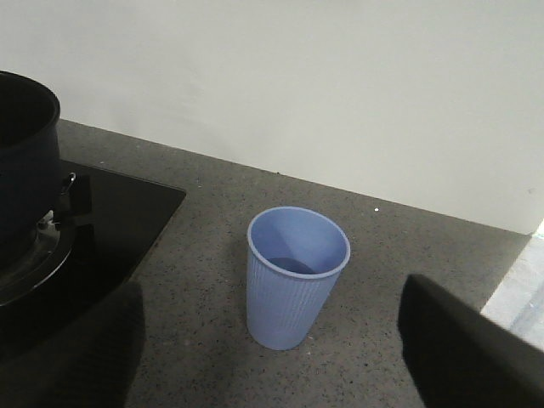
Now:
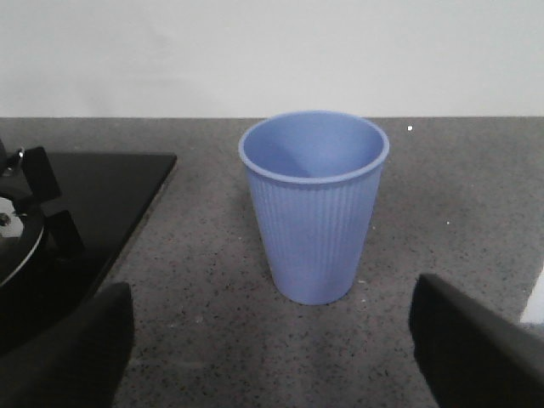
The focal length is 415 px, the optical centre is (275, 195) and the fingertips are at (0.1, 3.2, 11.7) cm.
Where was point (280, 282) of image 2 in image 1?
[252, 327]
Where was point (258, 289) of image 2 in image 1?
[234, 328]
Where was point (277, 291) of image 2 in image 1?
[248, 333]
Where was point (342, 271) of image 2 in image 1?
[298, 331]
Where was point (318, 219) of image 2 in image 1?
[291, 298]
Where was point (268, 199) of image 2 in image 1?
[260, 275]
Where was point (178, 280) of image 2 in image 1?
[175, 307]
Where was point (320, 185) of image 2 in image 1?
[297, 278]
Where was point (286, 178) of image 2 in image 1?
[277, 268]
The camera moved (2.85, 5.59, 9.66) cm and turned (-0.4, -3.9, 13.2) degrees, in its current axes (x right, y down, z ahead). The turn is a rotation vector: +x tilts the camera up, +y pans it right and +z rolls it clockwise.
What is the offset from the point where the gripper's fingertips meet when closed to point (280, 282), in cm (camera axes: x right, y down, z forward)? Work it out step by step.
In image 1: (252, 327)
Lens distortion: small
With the camera's turn undone = (252, 327) rotated by (0.4, 3.9, -13.2) degrees = (310, 322)
Parallax in y = 322 − 282 = 40 px
Pixels from centre = 322 − 195 = 127 px
Depth = (focal length × move down − pixels from centre × move ahead) / parallax = (415 × 5.59 − 127 × 9.66) / 40 = (2319.85 − 1226.82) / 40 = 1093.03 / 40 = 27.3 cm
Right of the camera = (x − centre x) × depth / focal length = (280 − 275) × 27.3 / 415 = 0.3 cm
Down from the camera = (y − centre y) × depth / focal length = (282 − 195) × 27.3 / 415 = 5.7 cm
Offset = (right, down, depth) − fingertips = (0.3, 5.7, 27.3) − (0.1, 3.2, 11.7) = (0.2, 2.5, 15.6) cm
Is that point where the fingertips would close? no
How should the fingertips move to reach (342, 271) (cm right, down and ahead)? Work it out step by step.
In image 1: (298, 331)
Lens distortion: small
With the camera's turn undone = (298, 331) rotated by (0.4, 3.9, -13.2) degrees = (357, 317)
Parallax in y = 317 − 271 = 46 px
Pixels from centre = 317 − 195 = 122 px
Depth = (focal length × move down − pixels from centre × move ahead) / parallax = (415 × 5.59 − 122 × 9.66) / 46 = (2319.85 − 1178.52) / 46 = 1141.33 / 46 = 24.8 cm
Right of the camera = (x − centre x) × depth / focal length = (342 − 275) × 24.8 / 415 = 4.0 cm
Down from the camera = (y − centre y) × depth / focal length = (271 − 195) × 24.8 / 415 = 4.5 cm
Offset = (right, down, depth) − fingertips = (4.0, 4.5, 24.8) − (0.1, 3.2, 11.7) = (3.9, 1.3, 13.1) cm
Is that point where the fingertips would close? no
